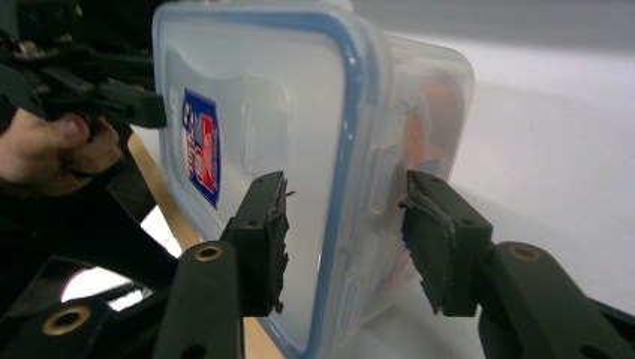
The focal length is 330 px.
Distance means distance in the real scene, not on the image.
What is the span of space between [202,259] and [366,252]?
5.8cm

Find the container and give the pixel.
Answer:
[300, 96]

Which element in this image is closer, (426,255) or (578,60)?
(426,255)

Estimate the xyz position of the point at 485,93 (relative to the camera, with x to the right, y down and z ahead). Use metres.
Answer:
(0.102, -0.052, 0.196)

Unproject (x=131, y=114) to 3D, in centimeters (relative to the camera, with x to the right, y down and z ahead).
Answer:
(-12.4, -4.3, 21.7)

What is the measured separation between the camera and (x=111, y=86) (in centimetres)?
21.7

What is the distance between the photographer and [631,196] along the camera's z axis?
0.136 metres

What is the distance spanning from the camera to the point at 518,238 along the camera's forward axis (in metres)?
0.150

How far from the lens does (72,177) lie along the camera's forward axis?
0.965ft

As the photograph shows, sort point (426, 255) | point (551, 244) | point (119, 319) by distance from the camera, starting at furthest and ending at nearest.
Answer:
point (551, 244)
point (426, 255)
point (119, 319)

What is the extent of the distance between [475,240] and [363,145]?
0.036 meters

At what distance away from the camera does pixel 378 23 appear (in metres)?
0.289

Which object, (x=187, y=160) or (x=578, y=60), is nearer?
(x=578, y=60)

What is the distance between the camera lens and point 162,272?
19.75 inches

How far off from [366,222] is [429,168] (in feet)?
0.184

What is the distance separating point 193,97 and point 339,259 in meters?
0.158

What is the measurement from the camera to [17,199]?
301 millimetres

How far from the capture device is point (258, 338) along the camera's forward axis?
19.5 centimetres
